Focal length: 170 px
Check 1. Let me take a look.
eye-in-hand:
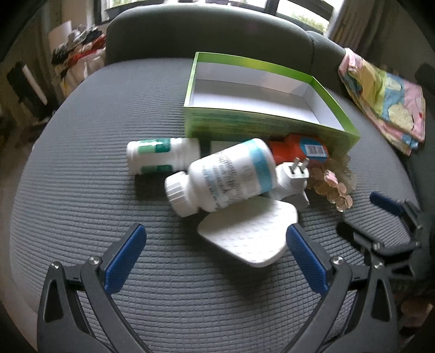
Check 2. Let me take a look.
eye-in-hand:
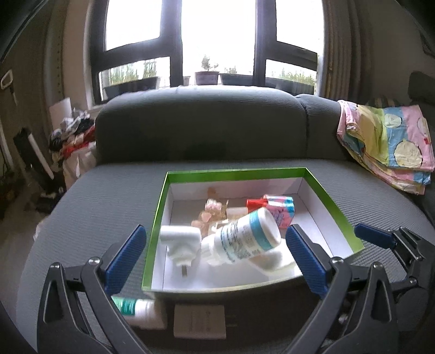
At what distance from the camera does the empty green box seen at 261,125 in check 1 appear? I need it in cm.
Maybe 19.3 centimetres.
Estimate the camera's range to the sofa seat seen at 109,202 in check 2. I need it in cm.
It's roughly 31.4 centimetres from the lens.
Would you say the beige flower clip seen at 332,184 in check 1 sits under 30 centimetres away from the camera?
yes
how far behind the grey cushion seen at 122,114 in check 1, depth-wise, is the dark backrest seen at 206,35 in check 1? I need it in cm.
Depth difference is 16.6 centimetres.
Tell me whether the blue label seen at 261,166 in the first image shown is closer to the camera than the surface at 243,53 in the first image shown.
yes
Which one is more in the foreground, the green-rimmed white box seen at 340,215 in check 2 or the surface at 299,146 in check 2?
The green-rimmed white box seen at 340,215 in check 2.
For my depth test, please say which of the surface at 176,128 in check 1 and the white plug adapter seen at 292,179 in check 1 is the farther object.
I think the surface at 176,128 in check 1.
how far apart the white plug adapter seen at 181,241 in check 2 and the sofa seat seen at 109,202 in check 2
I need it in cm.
Estimated: 22.7 centimetres.
